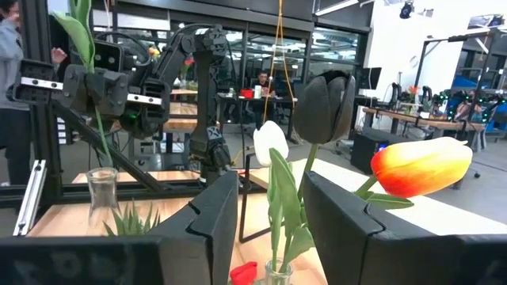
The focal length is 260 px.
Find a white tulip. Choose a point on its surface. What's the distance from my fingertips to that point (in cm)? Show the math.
Where the fingertips would meet: pixel (277, 183), depth ≈ 10.9 cm
White tulip: pixel (270, 135), depth ≈ 26.5 cm
Forward = object depth − fingertip depth = 26.5 − 10.9 = 15.6 cm
Right of the fingertips ≈ 0.8 cm
Down from the fingertips ≈ -2.3 cm
Distance = √(forward² + right² + down²) = √(15.6² + 0.8² + (-2.3)²) = 15.8 cm
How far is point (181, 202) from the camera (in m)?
0.63
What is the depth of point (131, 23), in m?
4.27
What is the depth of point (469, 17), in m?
4.55
